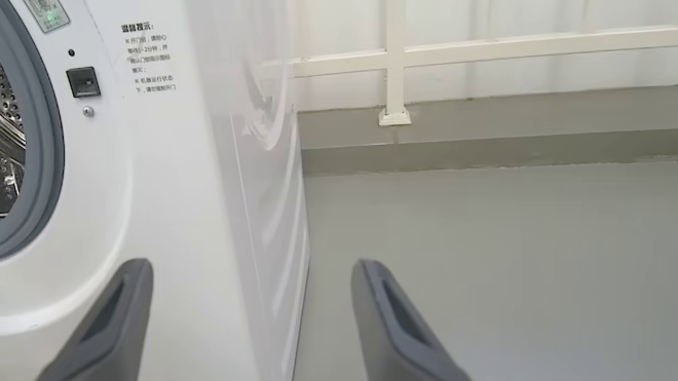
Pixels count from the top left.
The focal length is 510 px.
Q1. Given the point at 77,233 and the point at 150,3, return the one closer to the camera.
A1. The point at 150,3

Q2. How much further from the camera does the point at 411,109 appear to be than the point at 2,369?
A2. ~80.3cm

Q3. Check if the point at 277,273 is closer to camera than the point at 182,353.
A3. No

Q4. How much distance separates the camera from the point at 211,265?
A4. ~40.0cm

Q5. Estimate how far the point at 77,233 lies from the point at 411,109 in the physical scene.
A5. ~98.7cm

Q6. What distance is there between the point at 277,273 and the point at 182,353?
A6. ~15.3cm

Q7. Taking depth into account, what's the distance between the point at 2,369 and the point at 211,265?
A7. ~30.0cm

